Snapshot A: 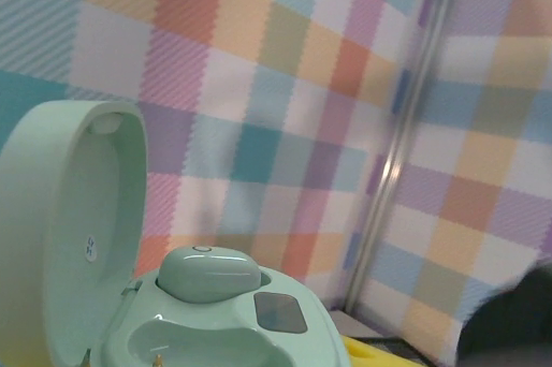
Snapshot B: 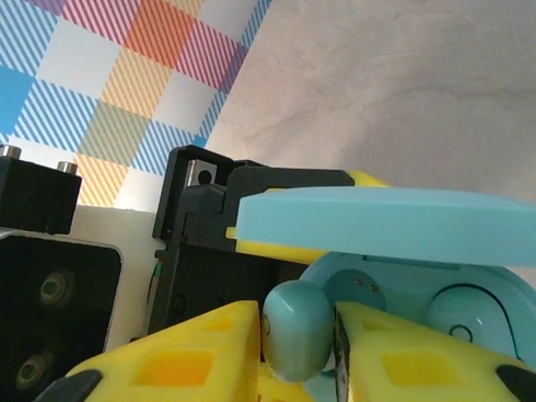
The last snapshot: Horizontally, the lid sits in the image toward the right.
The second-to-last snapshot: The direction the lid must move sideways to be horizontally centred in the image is right.
